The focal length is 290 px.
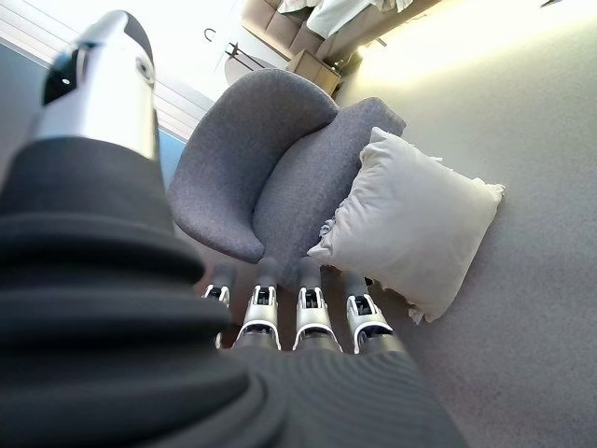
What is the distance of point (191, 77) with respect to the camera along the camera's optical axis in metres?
2.161

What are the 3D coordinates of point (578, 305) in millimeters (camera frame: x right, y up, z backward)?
(593, -192, -575)

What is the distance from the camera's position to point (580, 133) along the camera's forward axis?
0.721 meters

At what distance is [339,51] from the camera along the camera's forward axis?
1996 mm

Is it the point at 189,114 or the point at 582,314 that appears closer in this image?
the point at 582,314

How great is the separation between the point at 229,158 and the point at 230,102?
9.43 inches

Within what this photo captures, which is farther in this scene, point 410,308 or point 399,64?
point 399,64

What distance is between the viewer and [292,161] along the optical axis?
1142mm

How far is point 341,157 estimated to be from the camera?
860 millimetres

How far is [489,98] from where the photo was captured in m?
1.008

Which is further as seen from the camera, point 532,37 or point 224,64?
point 224,64

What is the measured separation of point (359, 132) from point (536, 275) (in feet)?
1.781

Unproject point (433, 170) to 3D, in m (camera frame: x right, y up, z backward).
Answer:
(0.410, 0.097, -0.762)

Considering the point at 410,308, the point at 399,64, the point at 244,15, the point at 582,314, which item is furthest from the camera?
the point at 244,15

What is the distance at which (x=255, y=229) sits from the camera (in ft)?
3.787

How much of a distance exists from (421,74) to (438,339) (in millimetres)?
1198

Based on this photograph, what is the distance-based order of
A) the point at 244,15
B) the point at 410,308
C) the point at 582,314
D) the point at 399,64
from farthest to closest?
1. the point at 244,15
2. the point at 399,64
3. the point at 410,308
4. the point at 582,314

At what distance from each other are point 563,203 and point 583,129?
0.207m

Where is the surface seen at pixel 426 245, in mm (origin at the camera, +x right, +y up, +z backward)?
(377, -96, -731)

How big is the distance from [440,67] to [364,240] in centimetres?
103.7

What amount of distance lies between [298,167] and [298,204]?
0.648 feet

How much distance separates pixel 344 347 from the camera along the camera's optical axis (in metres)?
1.020

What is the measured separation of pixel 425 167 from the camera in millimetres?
759
